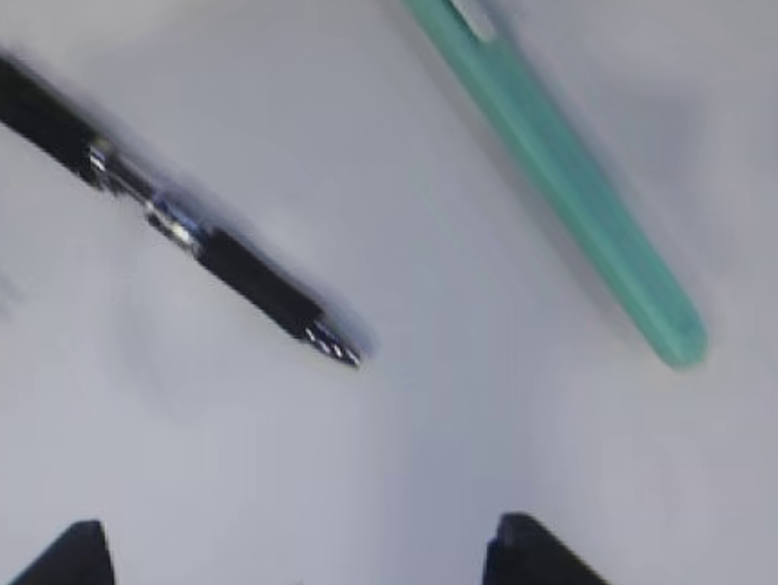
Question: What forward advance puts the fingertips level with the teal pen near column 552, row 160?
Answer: The teal pen near column 552, row 160 is 11.7 cm ahead.

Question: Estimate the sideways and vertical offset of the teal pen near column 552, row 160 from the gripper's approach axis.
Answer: Go 6.6 cm right and 2.7 cm up.

